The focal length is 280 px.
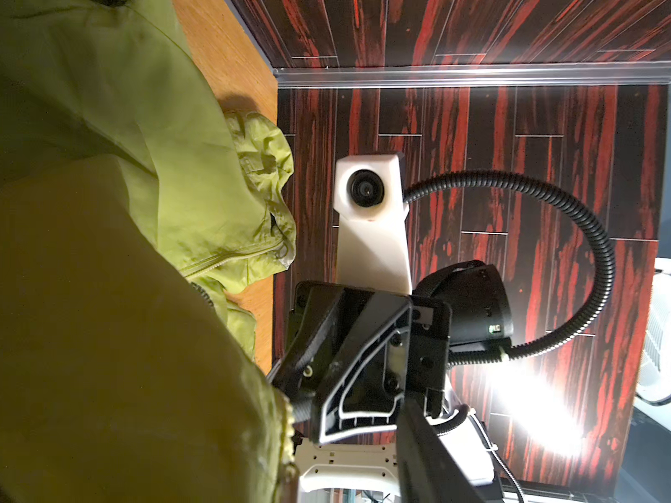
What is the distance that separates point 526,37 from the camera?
22.26 inches

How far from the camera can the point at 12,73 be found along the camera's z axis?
15.7 centimetres

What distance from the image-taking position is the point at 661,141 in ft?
2.140

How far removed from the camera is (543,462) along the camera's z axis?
2.470ft

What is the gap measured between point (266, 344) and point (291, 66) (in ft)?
2.189

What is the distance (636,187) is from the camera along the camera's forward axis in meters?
0.663

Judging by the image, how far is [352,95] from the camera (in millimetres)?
744

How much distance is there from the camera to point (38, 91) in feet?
0.549

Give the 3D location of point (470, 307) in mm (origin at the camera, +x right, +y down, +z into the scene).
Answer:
(103, 40, 213)

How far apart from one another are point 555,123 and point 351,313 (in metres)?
0.805

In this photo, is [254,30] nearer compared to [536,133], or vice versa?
[254,30]

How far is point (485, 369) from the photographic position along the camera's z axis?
0.746m

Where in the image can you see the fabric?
[97,305]

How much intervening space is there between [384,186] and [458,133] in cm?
67.6

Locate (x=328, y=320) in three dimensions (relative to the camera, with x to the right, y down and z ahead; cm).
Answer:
(-0.3, 3.5, 15.1)

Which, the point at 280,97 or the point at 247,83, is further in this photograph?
the point at 280,97

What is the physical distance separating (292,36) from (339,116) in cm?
20.1

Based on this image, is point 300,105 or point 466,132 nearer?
point 466,132
